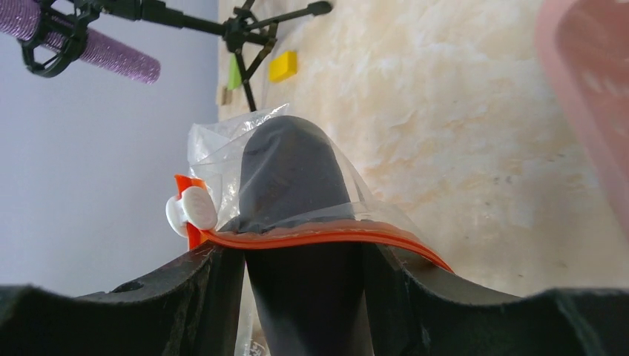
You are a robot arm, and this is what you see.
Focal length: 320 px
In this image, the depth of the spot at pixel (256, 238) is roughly 11.1 centimetres.
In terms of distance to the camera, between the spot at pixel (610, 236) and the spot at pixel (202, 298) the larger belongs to the spot at pixel (610, 236).
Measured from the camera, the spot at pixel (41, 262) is 52.4 centimetres away.
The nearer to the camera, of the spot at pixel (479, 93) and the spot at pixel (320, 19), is the spot at pixel (479, 93).
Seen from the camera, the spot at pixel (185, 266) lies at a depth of 8.8 centimetres.
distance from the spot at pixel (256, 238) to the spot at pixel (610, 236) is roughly 16.0 centimetres
